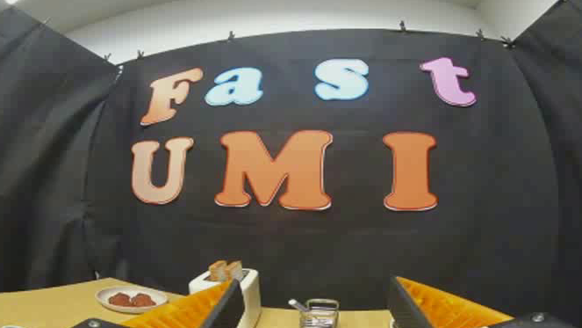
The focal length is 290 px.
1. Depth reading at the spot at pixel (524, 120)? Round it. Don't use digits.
seventy-nine centimetres
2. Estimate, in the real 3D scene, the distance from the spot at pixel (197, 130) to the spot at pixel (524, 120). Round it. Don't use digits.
one hundred twenty centimetres
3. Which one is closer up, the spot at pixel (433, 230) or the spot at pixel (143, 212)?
the spot at pixel (433, 230)
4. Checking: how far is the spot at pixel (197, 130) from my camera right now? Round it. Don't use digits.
ninety-seven centimetres
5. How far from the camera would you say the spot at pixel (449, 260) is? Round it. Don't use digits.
seventy-four centimetres
